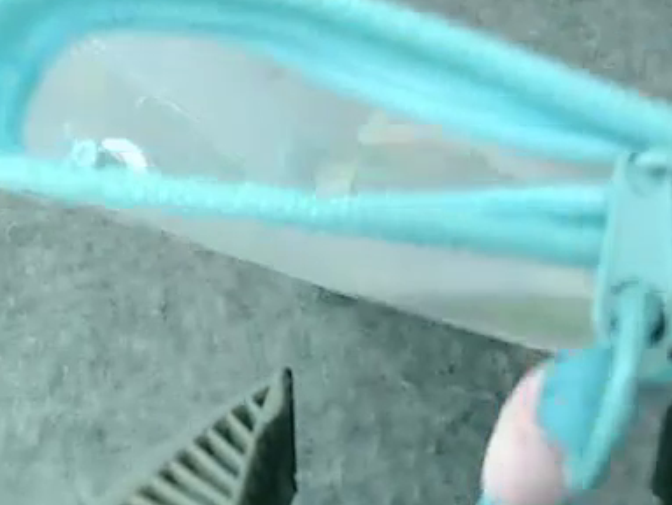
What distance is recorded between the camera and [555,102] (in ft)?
0.324

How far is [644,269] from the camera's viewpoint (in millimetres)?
90

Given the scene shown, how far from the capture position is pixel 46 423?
268 millimetres

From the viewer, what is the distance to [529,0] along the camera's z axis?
0.385m

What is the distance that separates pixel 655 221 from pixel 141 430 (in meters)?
0.210

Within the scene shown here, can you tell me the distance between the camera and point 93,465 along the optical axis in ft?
0.849

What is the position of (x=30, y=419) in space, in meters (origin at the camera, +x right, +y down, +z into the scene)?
(-0.101, 0.056, 0.269)

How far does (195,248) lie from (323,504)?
0.367 feet

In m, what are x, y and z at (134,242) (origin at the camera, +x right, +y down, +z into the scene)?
(-0.077, -0.004, 0.310)

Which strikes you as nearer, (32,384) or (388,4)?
(32,384)

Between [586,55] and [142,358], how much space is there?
9.33 inches

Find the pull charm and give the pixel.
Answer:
(525, 458)

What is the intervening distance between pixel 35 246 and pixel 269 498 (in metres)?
0.234

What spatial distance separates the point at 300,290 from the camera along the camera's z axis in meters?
0.294

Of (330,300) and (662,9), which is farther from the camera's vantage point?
(662,9)

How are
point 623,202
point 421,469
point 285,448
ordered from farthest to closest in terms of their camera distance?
point 421,469 → point 285,448 → point 623,202

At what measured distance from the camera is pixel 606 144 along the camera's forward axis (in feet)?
0.323

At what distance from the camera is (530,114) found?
0.101 meters
